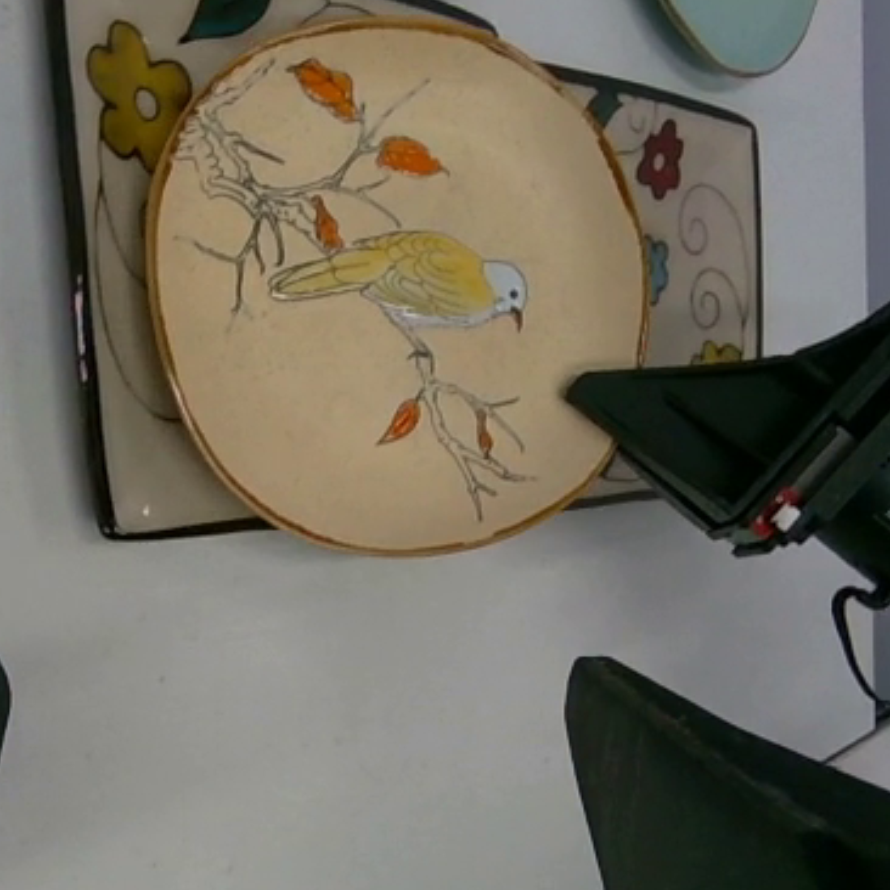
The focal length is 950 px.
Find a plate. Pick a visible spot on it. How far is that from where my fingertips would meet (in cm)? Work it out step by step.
Where the fingertips would meet: pixel (286, 672), depth ~ 14.9 cm
Plate: pixel (397, 239), depth ~ 36.0 cm
Forward = object depth - fingertip depth = 36.0 - 14.9 = 21.1 cm
Right of the fingertips ~ 3.4 cm
Down from the fingertips ~ -14.0 cm
Straight-line distance = sqrt(forward**2 + right**2 + down**2) = sqrt(21.1**2 + 3.4**2 + (-14.0)**2) = 25.5 cm
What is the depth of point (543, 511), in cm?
37.3
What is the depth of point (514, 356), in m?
0.376
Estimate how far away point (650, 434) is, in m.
0.362
